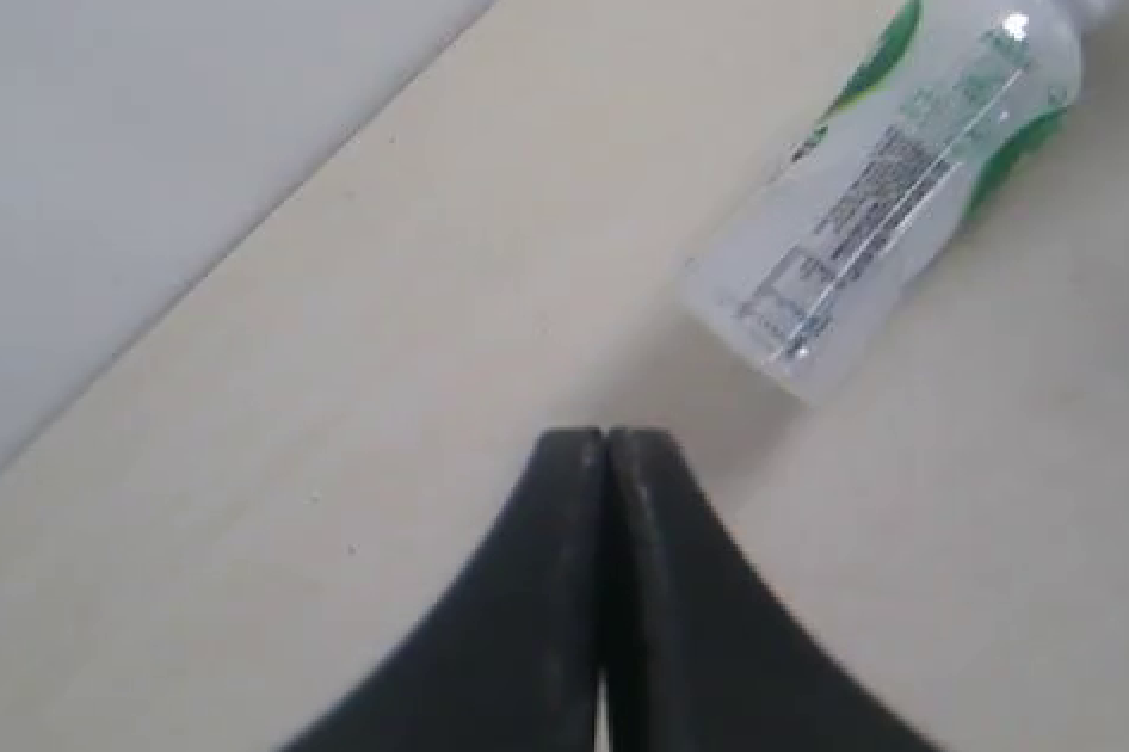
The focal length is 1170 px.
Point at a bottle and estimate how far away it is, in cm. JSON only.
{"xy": [967, 79], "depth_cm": 35.7}
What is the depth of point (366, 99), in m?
0.523
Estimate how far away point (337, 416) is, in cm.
48.5
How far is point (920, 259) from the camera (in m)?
0.370
